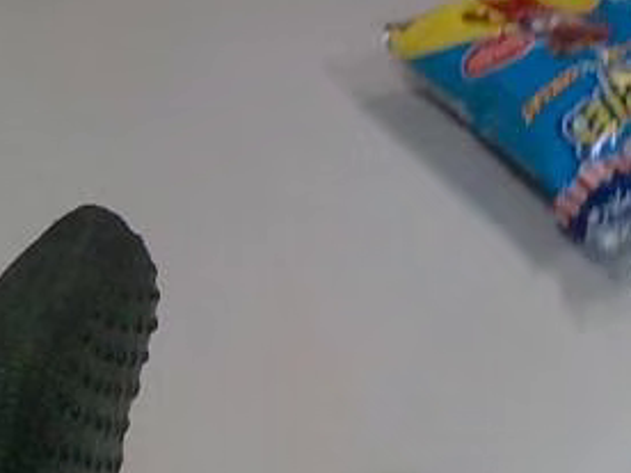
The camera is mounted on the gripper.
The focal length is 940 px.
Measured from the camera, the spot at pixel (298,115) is 379 mm away.
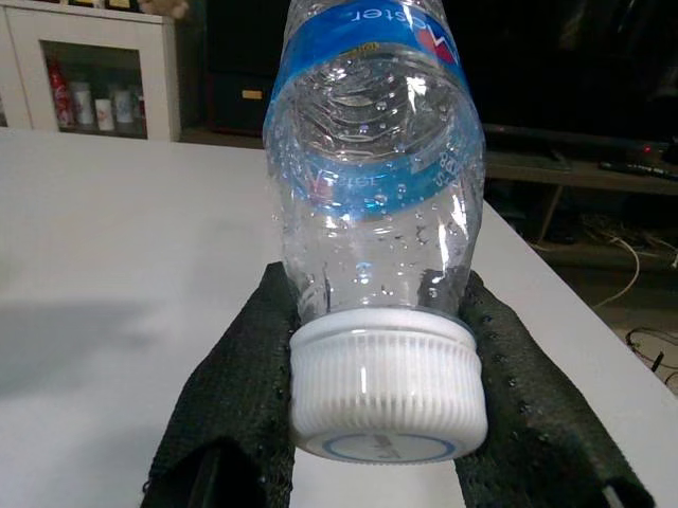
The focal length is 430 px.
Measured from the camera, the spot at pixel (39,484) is 182 mm away.
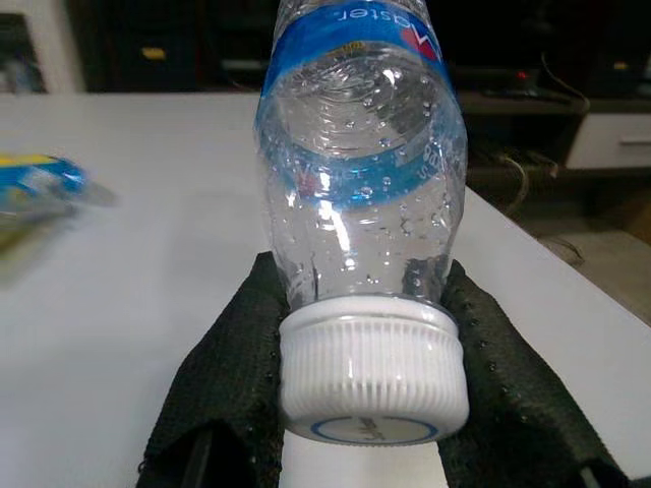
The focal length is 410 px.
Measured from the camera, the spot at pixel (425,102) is 93 mm away.
